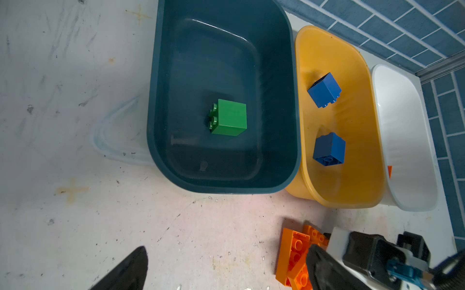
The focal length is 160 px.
**Question:** Suppose the blue brick at (330, 144) gets nudged to the right in the picture; would it end up more centred?
**Answer:** no

**Question:** For an arm entering from the left edge of the camera's view, which of the blue brick at (330, 144) or the green brick at (228, 113) is first in line?
**Answer:** the green brick

